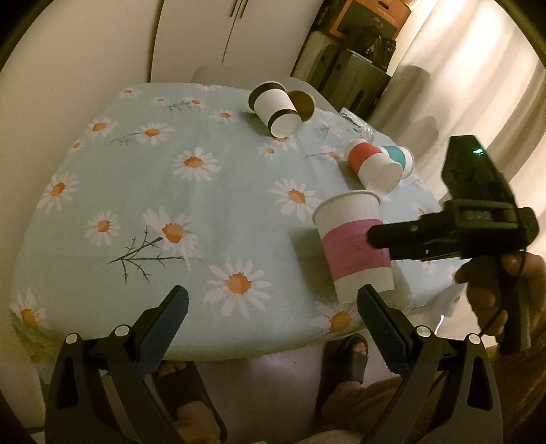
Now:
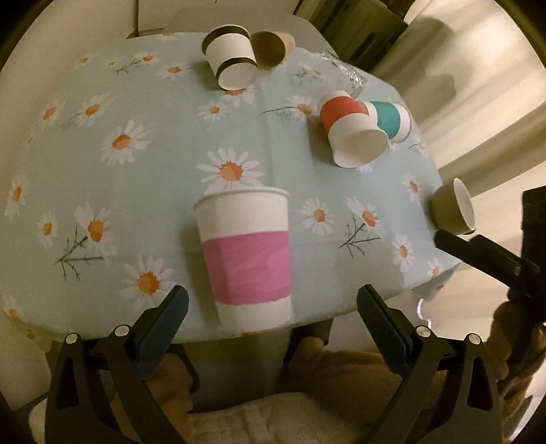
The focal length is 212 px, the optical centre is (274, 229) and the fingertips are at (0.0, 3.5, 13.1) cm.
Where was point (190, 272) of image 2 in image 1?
[281, 274]
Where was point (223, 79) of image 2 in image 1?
[274, 127]
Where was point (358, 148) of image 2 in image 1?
[383, 180]
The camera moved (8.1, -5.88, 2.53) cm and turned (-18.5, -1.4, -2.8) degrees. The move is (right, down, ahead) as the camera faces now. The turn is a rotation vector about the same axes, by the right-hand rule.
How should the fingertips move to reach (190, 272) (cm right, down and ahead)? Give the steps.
Match in image 1: (281, 274)
Lens distortion: small
Without the rotation = (281, 274) rotated by (18.5, 1.4, 2.8) degrees = (286, 205)
Parallax in x = 286 − 190 = 96 px
Pixels from centre = 286 − 274 = 12 px
Depth = (focal length × move right − pixels from centre × move ahead) / parallax = (212 × 8.1 − 12 × 2.53) / 96 = (1717.2 − 30.36) / 96 = 1686.84 / 96 = 17.6 cm
Right of the camera ≈ -7.5 cm
Down from the camera ≈ 3.9 cm
From the fingertips = (right, down, depth) − fingertips = (-7.5, 3.9, 17.6) − (0.0, 3.5, 13.1) = (-7.5, 0.4, 4.5) cm
Between the fingers? no
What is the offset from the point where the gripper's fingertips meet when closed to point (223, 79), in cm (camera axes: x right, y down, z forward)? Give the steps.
Match in image 1: (274, 127)
Lens distortion: too large to triangulate
Estimated depth ≈ 21.0 cm
Right of the camera ≈ -6.3 cm
Down from the camera ≈ -18.6 cm
From the fingertips = (right, down, depth) − fingertips = (-6.3, -18.6, 21.0) − (0.0, 3.5, 13.1) = (-6.3, -22.1, 7.9) cm
Between the fingers? no
